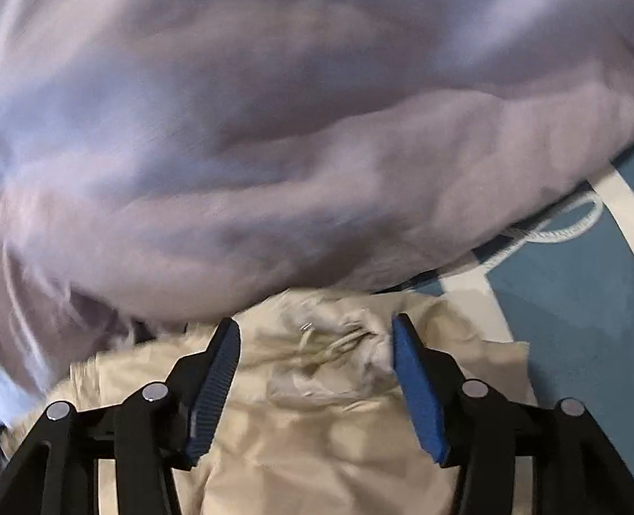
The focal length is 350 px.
<question>Report the depth value at pixel 75,335. (in inches)</question>
<answer>11.0 inches.</answer>
<question>How big is the depth gap between pixel 115,263 and pixel 292,207, in inches?</question>
<answer>1.0 inches.</answer>
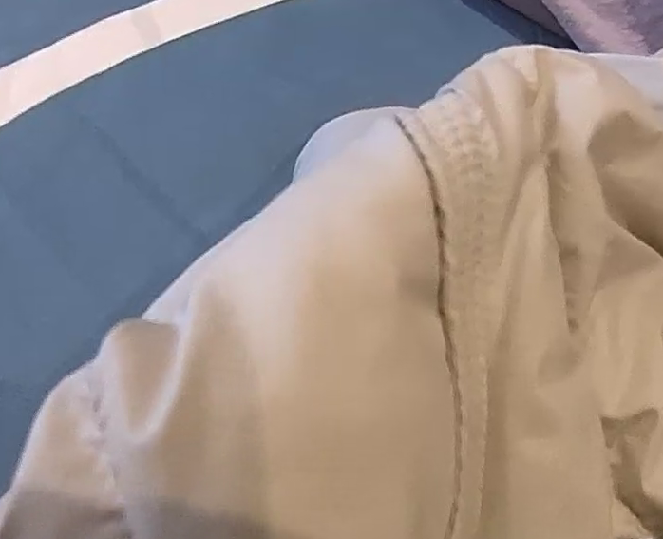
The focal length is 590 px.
<question>Report the depth value at pixel 47,279. (in inches)</question>
<answer>5.3 inches.</answer>
